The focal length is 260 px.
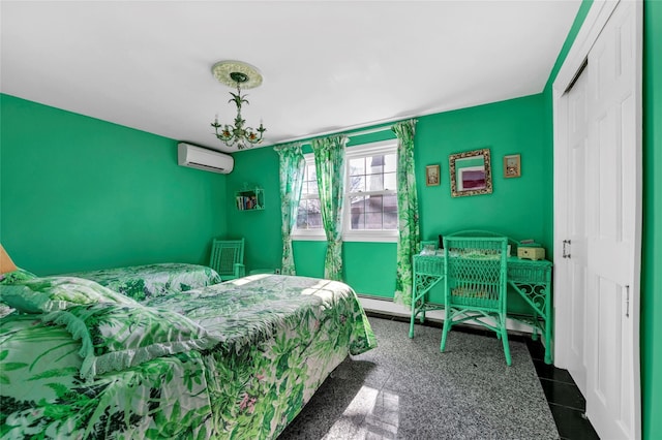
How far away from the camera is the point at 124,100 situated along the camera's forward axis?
2629 millimetres

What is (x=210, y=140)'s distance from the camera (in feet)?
13.0

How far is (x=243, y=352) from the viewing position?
3.62 feet

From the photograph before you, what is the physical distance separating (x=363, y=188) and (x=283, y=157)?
135 cm

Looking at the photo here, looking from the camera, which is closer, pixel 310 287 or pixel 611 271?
pixel 611 271

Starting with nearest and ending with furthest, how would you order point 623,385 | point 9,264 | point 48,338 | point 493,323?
point 48,338 → point 623,385 → point 9,264 → point 493,323

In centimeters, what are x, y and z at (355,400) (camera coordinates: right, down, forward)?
(16, 119, 169)

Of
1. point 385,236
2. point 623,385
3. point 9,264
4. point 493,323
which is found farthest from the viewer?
point 385,236

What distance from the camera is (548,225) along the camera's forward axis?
2348 millimetres

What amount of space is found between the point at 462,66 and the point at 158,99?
291cm

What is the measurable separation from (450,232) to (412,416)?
1974 millimetres

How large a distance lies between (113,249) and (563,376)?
466 cm

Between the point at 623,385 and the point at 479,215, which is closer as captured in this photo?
the point at 623,385

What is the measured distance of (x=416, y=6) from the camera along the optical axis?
5.07 feet

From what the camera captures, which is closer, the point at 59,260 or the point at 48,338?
the point at 48,338

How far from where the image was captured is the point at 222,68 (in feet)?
6.90

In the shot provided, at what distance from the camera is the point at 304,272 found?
3939 millimetres

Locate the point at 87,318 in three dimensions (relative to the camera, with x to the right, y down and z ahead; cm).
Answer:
(-75, 30, 79)

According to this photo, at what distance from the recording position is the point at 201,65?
2090 millimetres

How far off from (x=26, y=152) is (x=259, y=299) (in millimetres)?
2936

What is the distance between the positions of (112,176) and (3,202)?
91 cm

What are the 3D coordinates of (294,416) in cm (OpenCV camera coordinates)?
(-20, 106, 138)

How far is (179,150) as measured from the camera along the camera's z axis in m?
3.82
